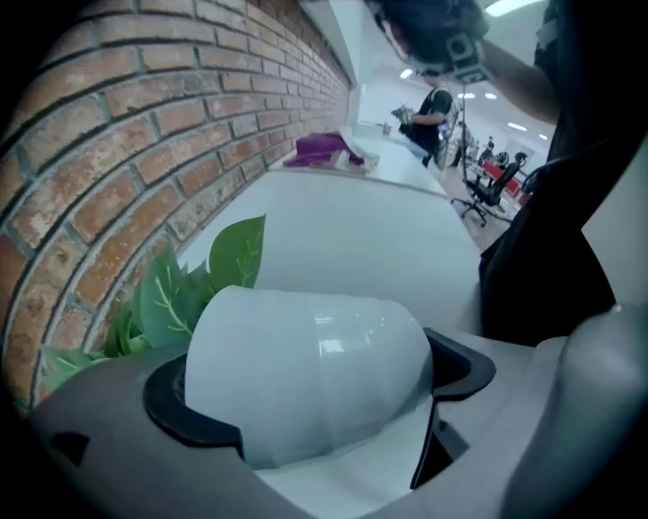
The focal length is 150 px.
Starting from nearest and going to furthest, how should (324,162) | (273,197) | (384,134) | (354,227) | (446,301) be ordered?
(446,301)
(354,227)
(273,197)
(324,162)
(384,134)

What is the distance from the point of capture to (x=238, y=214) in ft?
1.073

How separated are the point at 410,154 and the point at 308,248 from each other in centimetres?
87.4

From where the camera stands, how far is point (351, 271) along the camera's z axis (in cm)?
24.0

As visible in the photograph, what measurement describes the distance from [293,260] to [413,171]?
580 millimetres

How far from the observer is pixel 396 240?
0.282 m

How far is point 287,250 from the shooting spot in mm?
262

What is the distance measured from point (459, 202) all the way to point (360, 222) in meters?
2.392

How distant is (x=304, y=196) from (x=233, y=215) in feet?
0.596

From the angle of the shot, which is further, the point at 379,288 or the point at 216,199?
the point at 216,199

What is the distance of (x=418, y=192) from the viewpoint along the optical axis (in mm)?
411

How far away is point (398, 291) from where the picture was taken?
8.55 inches

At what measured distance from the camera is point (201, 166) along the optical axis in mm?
244

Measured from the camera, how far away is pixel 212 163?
0.266 metres

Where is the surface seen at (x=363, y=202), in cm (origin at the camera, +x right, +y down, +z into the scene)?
(8.7, -14.0, 35.9)

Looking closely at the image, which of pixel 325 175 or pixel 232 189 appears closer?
pixel 232 189

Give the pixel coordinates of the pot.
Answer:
[303, 375]

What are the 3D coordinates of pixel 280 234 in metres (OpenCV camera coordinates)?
(-0.092, -0.048, 0.288)
